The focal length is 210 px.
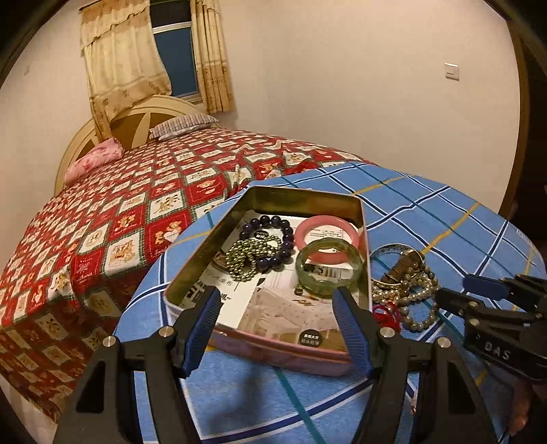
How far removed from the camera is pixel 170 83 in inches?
60.30

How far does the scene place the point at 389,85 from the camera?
940 millimetres

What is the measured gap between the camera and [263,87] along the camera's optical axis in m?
2.012

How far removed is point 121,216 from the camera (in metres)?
0.381

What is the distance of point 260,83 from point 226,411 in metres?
2.681

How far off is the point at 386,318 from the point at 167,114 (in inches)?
88.59

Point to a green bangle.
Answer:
(328,268)

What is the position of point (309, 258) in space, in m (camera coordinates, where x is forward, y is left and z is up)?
(0.223, -0.036, -0.025)

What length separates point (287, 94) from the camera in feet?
5.785

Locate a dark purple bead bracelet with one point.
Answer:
(270, 222)

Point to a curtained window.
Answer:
(176, 61)

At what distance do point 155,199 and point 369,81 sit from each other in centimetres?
146.8

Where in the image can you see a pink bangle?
(326, 232)

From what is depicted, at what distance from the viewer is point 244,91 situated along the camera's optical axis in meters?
1.959

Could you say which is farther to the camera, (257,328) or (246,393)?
(257,328)

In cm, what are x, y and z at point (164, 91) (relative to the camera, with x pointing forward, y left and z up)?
(152.7, 111.7, 145.6)

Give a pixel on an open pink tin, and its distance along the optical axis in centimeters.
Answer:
[273,345], 11.7 centimeters

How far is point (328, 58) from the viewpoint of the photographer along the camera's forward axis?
46.04 inches

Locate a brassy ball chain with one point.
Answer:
(244, 258)

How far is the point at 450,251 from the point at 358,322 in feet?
0.779

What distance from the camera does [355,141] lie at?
141.6cm

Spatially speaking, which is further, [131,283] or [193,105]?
[193,105]
